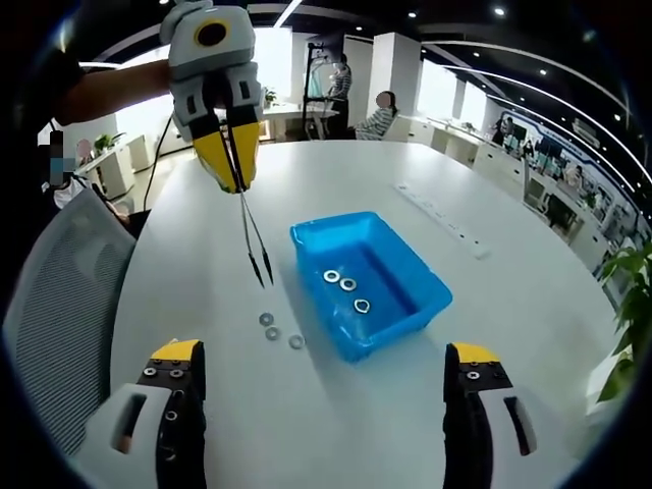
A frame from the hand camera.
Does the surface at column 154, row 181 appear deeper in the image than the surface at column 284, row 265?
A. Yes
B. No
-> A
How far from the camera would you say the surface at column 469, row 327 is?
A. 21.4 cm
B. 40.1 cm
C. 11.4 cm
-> A
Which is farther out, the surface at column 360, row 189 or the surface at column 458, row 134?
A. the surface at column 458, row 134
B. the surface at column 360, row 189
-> A
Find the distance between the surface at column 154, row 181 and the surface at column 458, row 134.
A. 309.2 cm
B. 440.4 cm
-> B
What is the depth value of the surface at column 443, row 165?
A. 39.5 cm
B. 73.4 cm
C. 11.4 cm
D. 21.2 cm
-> B
